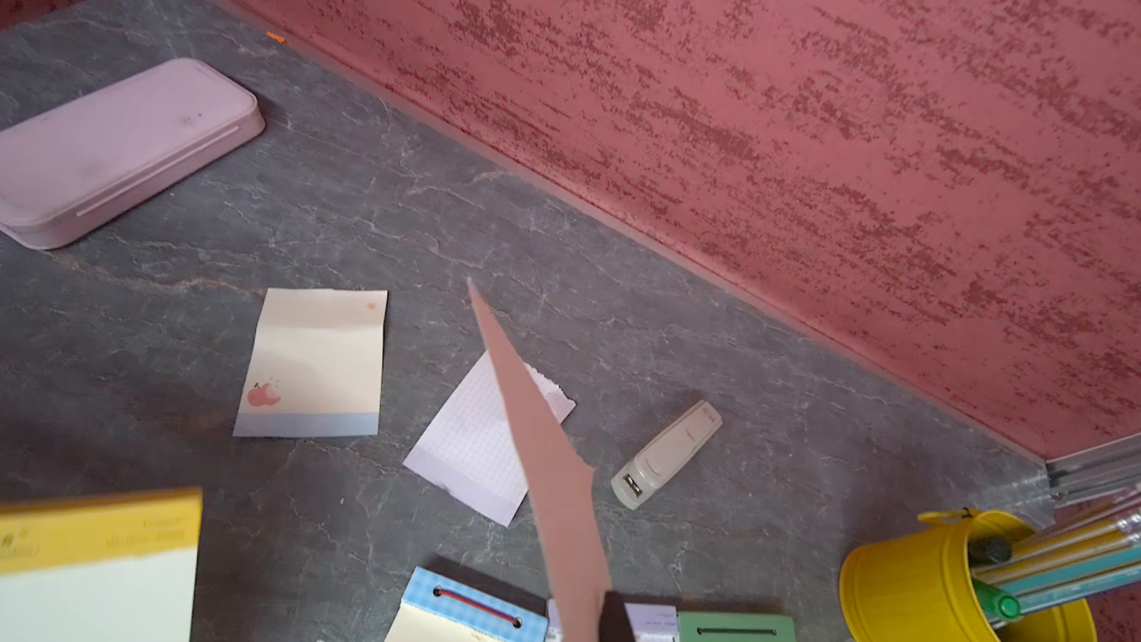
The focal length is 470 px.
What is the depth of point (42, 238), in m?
0.34
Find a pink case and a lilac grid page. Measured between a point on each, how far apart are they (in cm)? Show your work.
Pink case: at (51, 176), depth ≈ 34.3 cm
Lilac grid page: at (466, 435), depth ≈ 36.0 cm
Offset across the image ≈ 35.0 cm
Depth offset = 36.0 - 34.3 = 1.7 cm
Distance = √(offset across the image² + depth offset²) = √(35.0² + 1.7²) = 35.0 cm
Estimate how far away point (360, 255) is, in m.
0.42
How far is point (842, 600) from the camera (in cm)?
37.9
